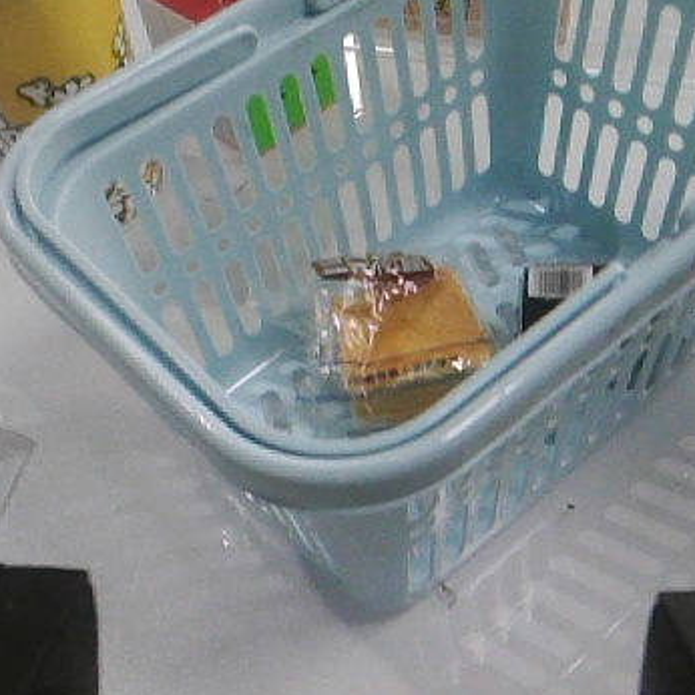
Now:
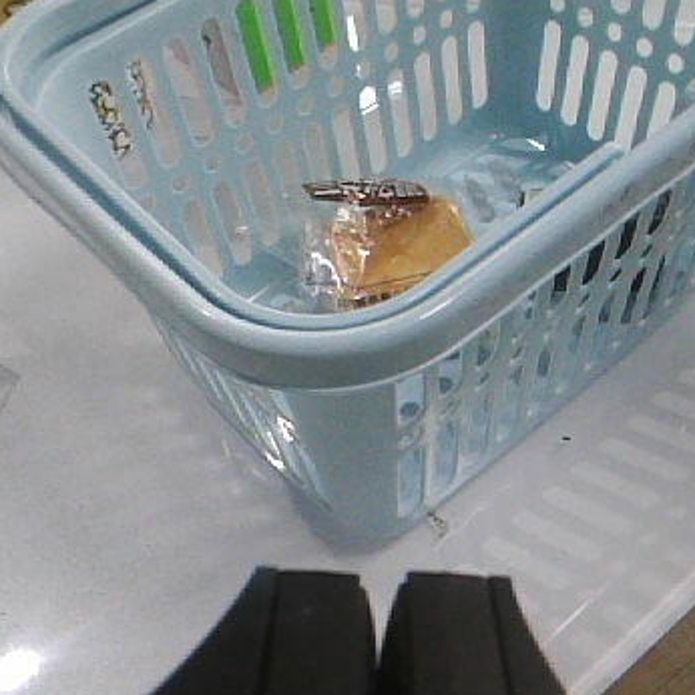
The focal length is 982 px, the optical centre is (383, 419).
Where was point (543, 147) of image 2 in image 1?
[545, 210]
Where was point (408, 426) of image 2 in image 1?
[420, 519]
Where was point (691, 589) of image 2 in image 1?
hidden
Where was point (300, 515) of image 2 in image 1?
[313, 585]
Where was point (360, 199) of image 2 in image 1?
[368, 276]
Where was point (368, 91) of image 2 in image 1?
[374, 167]
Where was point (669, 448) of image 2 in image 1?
[671, 517]
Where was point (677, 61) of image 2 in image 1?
[678, 139]
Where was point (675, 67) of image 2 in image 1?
[676, 145]
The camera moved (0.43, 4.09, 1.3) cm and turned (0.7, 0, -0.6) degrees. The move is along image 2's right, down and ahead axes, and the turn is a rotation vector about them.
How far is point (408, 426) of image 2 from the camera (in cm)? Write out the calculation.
In image 1: (420, 519)
Lens distortion: small
Corrected for the turn = (420, 519) rotated by (-0.7, 0, 0.6) degrees = (419, 532)
Parallax in y = 532 − 426 = 106 px
Pixels from centre = 532 − 419 = 113 px
Depth = (focal length × move down − pixels from centre × move ahead) ÷ parallax = (982 × 4.09 − 113 × 1.3) ÷ 106 = (4016.38 − 146.9) ÷ 106 = 3869.48 ÷ 106 = 36.5 cm
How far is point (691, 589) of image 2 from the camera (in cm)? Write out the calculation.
In image 1: hidden, so can't triangulate
Estimated depth ≈ 42.7 cm
